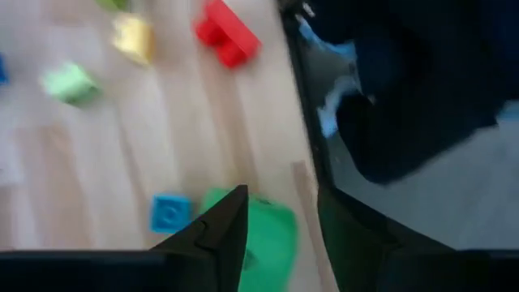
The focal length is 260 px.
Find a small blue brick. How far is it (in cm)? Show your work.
Position in the image: (170, 220)
Opposite edges: (152, 212), (190, 214)
Span in pixels = sqrt((190 - 152)^2 + (214 - 212)^2) = 38 px
Actual span ≈ 3.4 cm
Distance from the camera = focal length * actual span / span in pixels = 260 * 3.4 / 38 = 23.3 cm
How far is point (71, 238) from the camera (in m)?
0.246
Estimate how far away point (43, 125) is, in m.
0.244
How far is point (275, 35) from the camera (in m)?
0.287
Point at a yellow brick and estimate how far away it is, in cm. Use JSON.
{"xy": [134, 40], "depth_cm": 23.1}
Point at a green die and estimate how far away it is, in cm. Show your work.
Position in the image: (69, 85)
Opposite edges: (50, 95), (89, 76)
Span in pixels = sqrt((89 - 50)^2 + (95 - 76)^2) = 43 px
Actual span ≈ 3.5 cm
Distance from the camera = focal length * actual span / span in pixels = 260 * 3.5 / 43 = 21.2 cm
